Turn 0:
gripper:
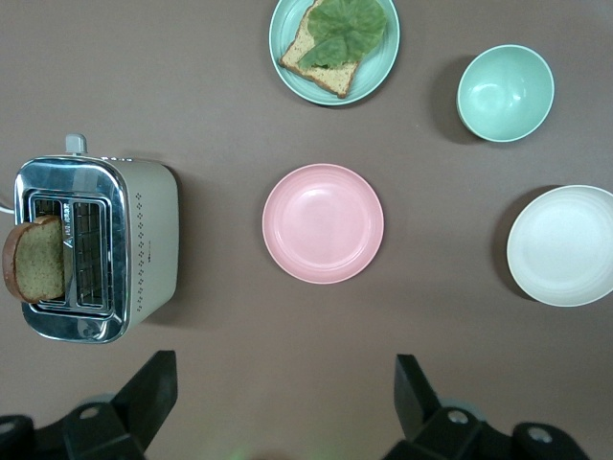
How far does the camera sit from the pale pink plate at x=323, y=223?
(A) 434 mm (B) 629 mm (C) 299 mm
(B)

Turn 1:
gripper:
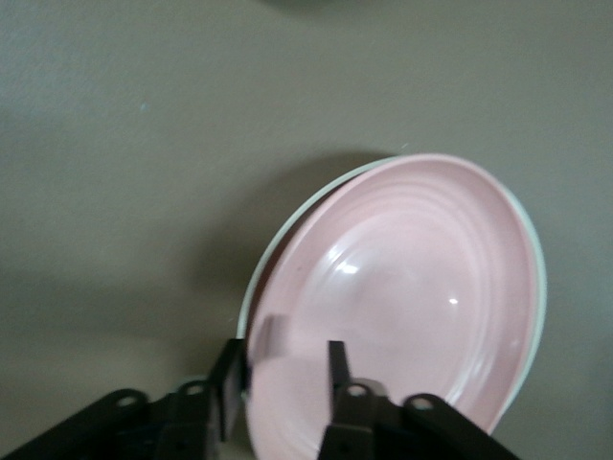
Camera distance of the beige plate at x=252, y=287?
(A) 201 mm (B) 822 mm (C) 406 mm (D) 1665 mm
(A)

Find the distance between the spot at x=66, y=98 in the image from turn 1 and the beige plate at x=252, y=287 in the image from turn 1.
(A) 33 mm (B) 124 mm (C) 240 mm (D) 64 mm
(B)

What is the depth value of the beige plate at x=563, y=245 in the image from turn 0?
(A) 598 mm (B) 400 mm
(A)

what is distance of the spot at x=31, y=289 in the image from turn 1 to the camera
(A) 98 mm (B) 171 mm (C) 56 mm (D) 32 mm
(B)

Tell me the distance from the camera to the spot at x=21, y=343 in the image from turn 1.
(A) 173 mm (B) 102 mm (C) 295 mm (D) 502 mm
(A)

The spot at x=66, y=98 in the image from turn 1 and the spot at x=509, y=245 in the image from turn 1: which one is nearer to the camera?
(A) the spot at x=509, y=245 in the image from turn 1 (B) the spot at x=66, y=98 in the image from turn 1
(B)

